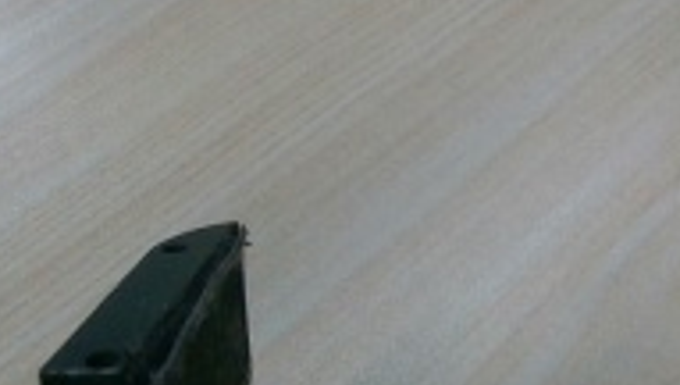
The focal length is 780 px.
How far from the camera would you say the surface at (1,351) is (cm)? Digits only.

14.2

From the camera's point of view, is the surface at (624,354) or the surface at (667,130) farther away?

surface at (667,130)

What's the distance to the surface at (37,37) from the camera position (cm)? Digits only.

18.4

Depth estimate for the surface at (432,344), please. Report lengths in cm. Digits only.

13.1

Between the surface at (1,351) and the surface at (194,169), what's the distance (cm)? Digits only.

4.7

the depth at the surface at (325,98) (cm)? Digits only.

16.4

